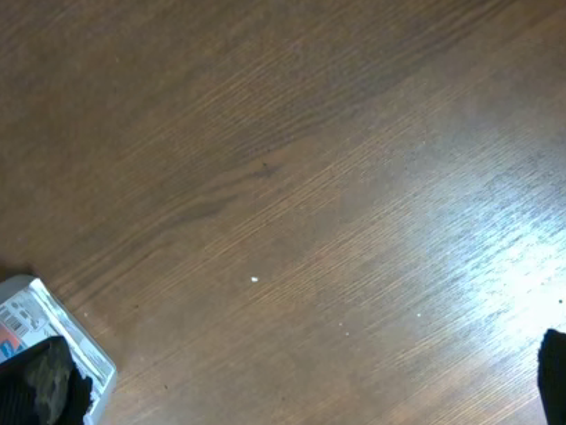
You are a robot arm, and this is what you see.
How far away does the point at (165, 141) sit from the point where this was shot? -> 12.7 inches
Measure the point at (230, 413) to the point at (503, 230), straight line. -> 10.4 inches
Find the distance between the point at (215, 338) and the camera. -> 14.1 inches
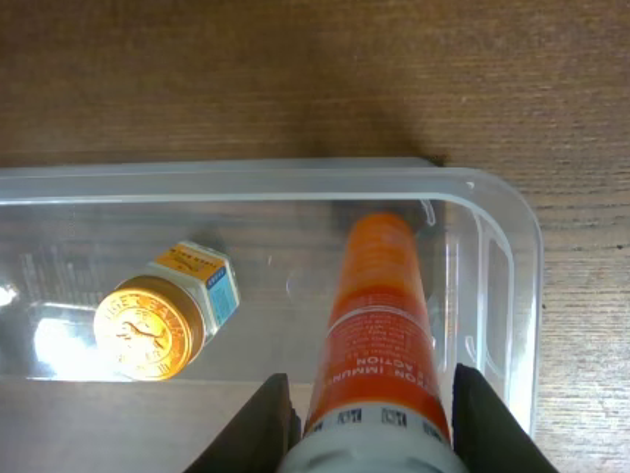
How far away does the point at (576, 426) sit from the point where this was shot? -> 8.8 inches
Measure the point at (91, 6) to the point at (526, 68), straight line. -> 7.2 inches
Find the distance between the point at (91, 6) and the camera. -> 8.2 inches
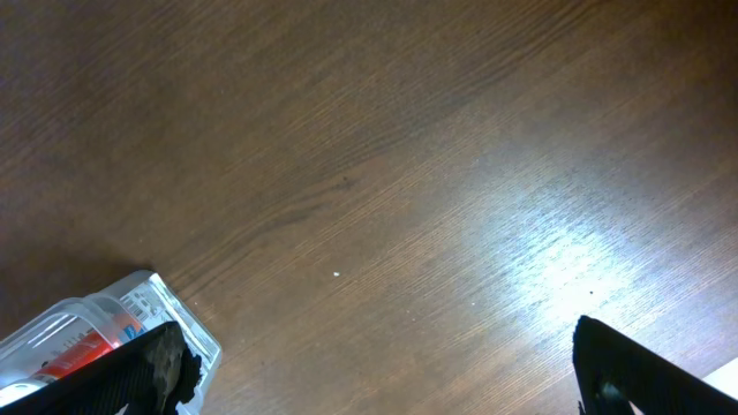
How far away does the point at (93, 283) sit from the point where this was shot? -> 13.2 inches
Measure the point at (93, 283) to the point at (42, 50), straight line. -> 7.8 inches
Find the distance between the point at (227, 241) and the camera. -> 13.2 inches
